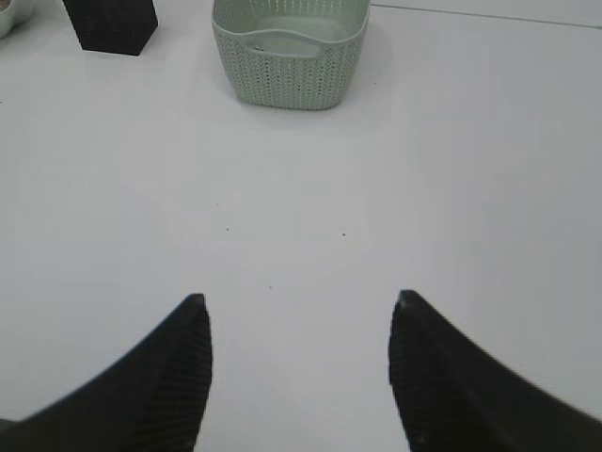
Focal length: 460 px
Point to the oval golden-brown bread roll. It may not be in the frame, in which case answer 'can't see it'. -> can't see it
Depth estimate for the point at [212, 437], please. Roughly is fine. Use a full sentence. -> The distance from the camera to the point at [212, 437] is 305 mm.
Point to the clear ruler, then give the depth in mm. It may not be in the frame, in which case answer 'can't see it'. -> can't see it
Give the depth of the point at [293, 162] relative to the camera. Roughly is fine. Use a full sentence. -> Relative to the camera, the point at [293, 162] sits at a depth of 455 mm.
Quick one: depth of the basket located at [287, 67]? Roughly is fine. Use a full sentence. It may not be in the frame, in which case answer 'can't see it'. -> In camera coordinates, the basket located at [287, 67] has a depth of 442 mm.
